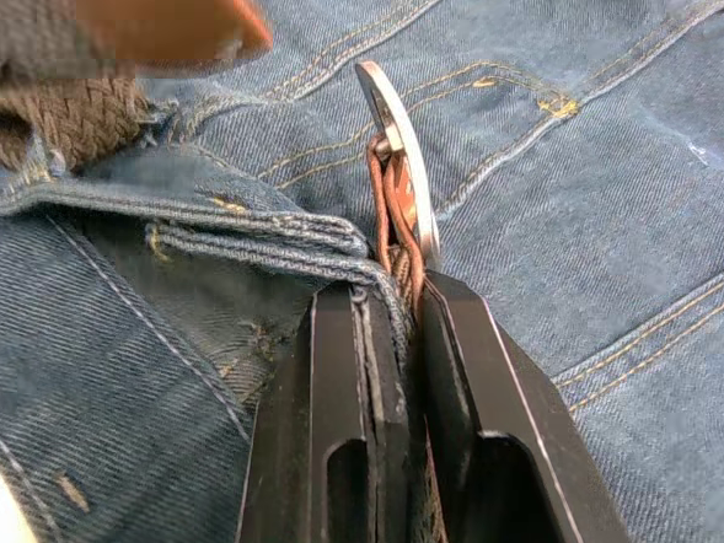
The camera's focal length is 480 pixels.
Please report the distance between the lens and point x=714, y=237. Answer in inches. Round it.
About 6 in.
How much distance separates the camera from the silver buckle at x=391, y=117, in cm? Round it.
About 10 cm.
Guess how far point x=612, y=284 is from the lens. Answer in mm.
About 140 mm.
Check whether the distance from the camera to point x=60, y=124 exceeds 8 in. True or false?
False.
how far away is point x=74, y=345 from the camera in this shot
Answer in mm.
About 102 mm.
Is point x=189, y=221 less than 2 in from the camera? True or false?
False.
